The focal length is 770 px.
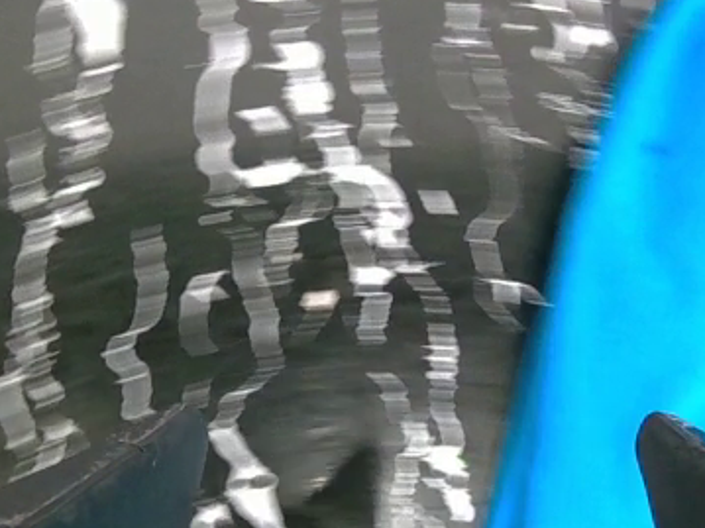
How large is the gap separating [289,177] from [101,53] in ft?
0.25

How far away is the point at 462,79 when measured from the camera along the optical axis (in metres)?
0.31

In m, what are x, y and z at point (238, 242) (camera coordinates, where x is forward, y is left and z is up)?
(0.268, 0.038, 0.007)

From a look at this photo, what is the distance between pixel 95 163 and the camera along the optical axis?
0.27 m

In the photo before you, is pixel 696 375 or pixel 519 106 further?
pixel 519 106

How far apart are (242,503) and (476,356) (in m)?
0.10

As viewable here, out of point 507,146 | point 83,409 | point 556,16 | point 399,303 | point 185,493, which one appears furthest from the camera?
point 556,16

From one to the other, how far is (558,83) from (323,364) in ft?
0.50

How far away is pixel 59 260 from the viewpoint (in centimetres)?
25.5

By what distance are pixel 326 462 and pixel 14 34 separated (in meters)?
0.18

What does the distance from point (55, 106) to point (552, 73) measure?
0.616ft

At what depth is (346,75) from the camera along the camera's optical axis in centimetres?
29.5

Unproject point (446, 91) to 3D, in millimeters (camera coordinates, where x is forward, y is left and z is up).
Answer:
(303, -37, 67)

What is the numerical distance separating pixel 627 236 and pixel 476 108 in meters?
0.08

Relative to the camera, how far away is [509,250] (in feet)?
0.95

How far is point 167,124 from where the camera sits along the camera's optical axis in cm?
27.5

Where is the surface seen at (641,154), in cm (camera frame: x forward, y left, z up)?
(29.2, -11.2, 4.3)

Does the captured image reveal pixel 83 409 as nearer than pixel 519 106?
Yes

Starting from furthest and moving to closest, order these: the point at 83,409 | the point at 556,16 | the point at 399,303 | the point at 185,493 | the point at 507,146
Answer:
1. the point at 556,16
2. the point at 507,146
3. the point at 399,303
4. the point at 83,409
5. the point at 185,493

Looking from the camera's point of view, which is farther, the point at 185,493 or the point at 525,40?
the point at 525,40

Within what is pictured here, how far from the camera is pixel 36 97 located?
268mm

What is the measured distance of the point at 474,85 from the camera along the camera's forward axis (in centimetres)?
30.7

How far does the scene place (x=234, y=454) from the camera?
248 millimetres
